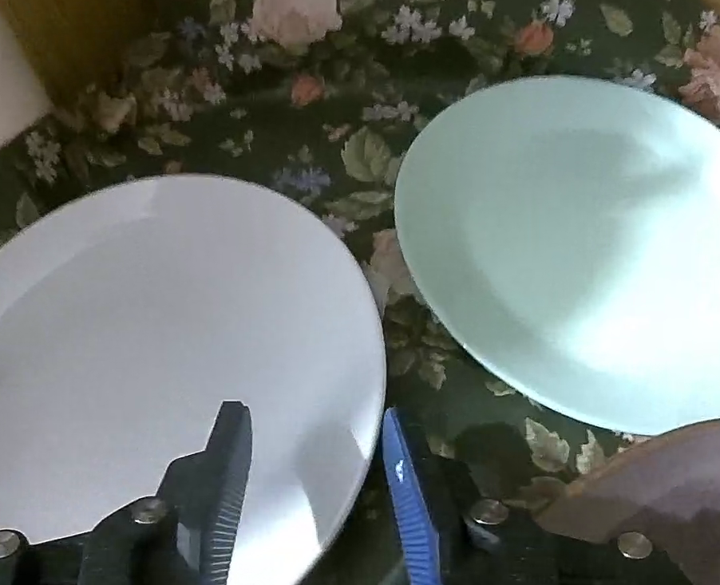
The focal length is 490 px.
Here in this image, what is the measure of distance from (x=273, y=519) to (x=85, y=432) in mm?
80

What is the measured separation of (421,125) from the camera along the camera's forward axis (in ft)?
0.754

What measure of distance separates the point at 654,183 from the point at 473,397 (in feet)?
0.463

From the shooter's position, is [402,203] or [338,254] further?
[402,203]

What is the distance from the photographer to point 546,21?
19.6 cm

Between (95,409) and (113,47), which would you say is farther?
(113,47)

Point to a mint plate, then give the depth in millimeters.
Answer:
(606, 249), 180 millimeters

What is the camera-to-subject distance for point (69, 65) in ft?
0.812

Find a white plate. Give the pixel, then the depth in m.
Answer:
[143, 345], 0.160 m

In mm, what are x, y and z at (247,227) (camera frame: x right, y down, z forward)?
(-40, -23, 172)

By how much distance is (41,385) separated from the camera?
15.7 centimetres

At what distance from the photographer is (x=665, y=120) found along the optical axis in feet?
0.682

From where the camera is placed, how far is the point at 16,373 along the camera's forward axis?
0.529 feet

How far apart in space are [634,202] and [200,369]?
0.189 metres

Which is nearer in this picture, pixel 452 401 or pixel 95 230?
pixel 452 401

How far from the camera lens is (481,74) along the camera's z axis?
0.785ft

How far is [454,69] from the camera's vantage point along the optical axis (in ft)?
0.783

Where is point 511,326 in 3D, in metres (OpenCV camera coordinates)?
(0.051, 0.011, 0.161)

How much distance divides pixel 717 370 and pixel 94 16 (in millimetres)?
379
